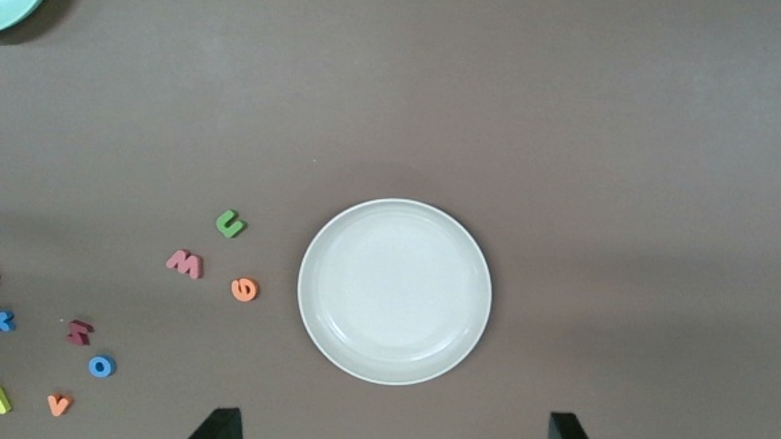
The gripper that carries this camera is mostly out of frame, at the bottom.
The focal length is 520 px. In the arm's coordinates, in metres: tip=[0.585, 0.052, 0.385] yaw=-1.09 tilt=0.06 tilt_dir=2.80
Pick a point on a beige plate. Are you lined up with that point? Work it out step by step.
Beige plate: at (396, 292)
Where the gripper would land: (435, 235)
Error right in the image: about -0.042 m
Error up in the image: about -0.063 m
Image right, in the arm's axes = (cos(yaw), sin(yaw)) = (cos(-1.09), sin(-1.09)) = (0.462, -0.887)
Image up, in the arm's axes = (-sin(yaw), cos(yaw)) = (0.887, 0.462)
Move = error right * image right + error up * image up = -0.042 * (0.462, -0.887) + (-0.063) * (0.887, 0.462) = (-0.075, 0.008) m
New position = tip + move = (0.585, 0.052) + (-0.075, 0.008) = (0.510, 0.060) m
Distance to move = sqrt((-0.075)^2 + 0.008^2) = 0.075 m
Lined up (within 0.02 m)? 0.075 >= 0.02, so no
